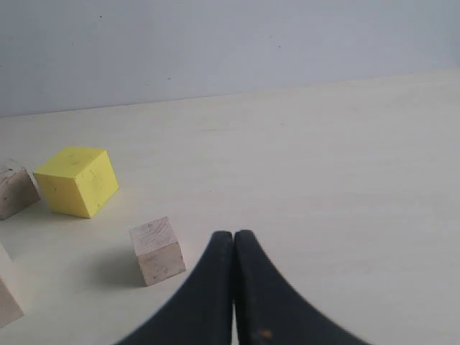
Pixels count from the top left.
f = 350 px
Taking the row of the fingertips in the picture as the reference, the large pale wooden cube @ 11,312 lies below it.
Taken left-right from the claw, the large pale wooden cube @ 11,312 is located 192 mm left.
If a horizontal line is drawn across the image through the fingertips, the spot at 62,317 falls below it.
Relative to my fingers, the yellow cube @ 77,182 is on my left.
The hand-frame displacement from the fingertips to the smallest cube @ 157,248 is 63 mm left, 112 mm down and 168 mm forward.
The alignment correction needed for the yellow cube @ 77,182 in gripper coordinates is 166 mm left and 90 mm down.
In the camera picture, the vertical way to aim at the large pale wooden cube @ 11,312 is down.
